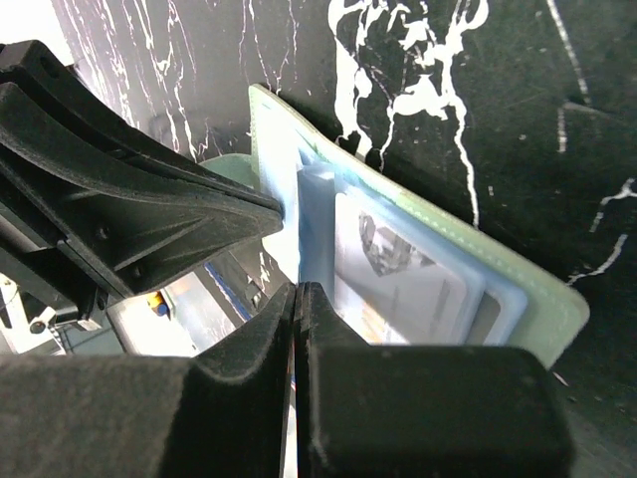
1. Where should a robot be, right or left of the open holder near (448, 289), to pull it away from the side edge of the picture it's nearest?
left
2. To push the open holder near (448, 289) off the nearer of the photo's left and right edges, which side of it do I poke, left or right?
left
